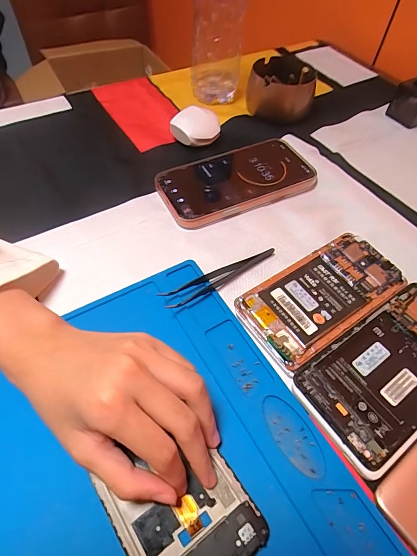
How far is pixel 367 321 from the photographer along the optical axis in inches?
10.60

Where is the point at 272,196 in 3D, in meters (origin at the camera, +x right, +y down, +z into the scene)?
(0.066, -0.085, 0.356)

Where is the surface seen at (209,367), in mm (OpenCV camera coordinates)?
(1, 66, 253)

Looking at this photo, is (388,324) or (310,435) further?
(388,324)

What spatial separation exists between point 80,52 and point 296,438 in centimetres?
112.8

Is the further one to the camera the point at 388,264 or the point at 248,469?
the point at 388,264

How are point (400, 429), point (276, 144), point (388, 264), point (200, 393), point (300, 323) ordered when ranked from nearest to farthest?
point (200, 393), point (400, 429), point (300, 323), point (388, 264), point (276, 144)

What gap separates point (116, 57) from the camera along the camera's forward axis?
1.001 metres

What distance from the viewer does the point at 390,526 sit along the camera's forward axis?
0.201 metres

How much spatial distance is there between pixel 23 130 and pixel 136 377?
1.326 feet

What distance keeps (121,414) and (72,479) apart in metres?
0.077

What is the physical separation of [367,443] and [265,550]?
88 millimetres

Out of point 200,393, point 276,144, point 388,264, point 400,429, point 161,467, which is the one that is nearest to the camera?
point 161,467

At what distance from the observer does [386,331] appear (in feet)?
0.873

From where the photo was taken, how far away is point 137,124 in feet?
1.433

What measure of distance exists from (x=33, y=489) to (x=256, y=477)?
135 millimetres

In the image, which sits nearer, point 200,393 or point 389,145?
point 200,393

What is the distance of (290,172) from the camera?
0.368 meters

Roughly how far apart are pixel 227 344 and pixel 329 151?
0.290 meters

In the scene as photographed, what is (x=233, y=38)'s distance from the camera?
42.4 centimetres

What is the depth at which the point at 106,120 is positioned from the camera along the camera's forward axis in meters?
0.435

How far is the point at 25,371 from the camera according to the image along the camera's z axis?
209 mm

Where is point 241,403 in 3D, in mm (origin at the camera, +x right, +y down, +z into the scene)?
(23, 88, 238)
